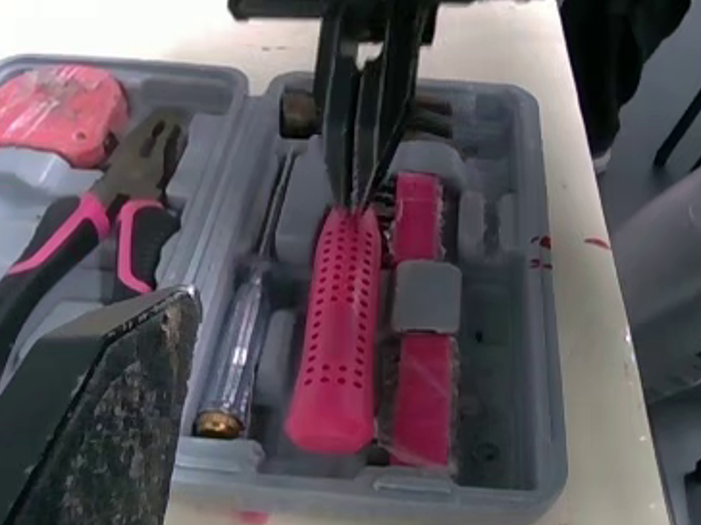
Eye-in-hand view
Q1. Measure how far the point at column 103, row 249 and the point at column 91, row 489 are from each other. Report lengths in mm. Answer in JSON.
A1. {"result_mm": 205}

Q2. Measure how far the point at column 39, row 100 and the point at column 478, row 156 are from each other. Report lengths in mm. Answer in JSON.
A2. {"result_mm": 182}

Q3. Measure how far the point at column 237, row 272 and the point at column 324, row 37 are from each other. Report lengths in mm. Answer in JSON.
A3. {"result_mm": 83}

